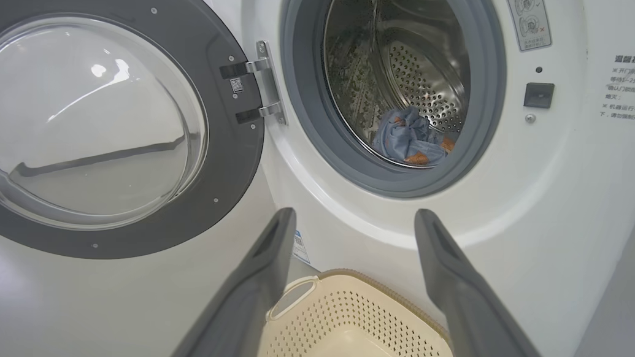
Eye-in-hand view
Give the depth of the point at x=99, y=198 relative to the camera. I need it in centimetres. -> 46.8 centimetres
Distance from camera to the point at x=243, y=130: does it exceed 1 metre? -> nope
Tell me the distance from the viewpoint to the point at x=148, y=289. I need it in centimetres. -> 76.6 centimetres
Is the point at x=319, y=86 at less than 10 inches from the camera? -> nope
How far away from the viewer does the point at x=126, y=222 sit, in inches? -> 19.8 inches
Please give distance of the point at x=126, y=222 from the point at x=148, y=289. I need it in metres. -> 0.346 metres
